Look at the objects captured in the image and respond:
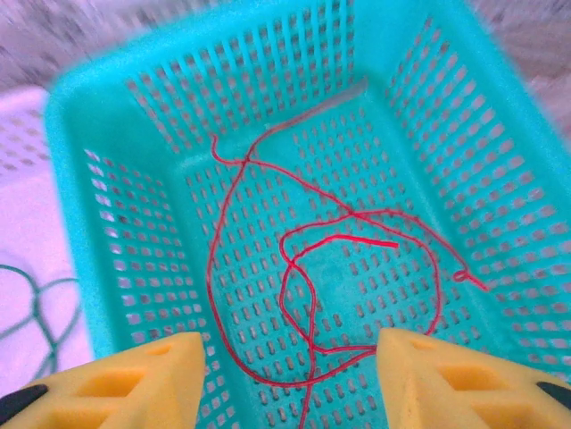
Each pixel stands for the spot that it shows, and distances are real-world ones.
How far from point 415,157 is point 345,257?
9.9cm

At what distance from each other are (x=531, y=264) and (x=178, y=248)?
0.239 m

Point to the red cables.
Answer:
(354, 215)

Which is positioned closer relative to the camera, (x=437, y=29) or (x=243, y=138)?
(x=437, y=29)

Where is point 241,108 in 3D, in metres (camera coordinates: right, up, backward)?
(-0.037, 0.086, -0.280)

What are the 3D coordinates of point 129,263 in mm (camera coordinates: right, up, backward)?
(-93, -29, -206)

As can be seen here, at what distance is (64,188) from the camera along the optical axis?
0.194m

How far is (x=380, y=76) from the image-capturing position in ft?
0.932

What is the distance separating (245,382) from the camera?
0.255 metres

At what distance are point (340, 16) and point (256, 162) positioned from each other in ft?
0.412

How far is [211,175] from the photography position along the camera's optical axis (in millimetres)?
298

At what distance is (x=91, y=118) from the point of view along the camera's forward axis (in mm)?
220

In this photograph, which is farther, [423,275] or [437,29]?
[423,275]

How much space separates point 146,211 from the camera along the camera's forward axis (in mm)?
248

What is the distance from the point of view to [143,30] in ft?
0.858

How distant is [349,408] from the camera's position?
0.811ft

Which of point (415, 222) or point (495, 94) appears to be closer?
point (495, 94)
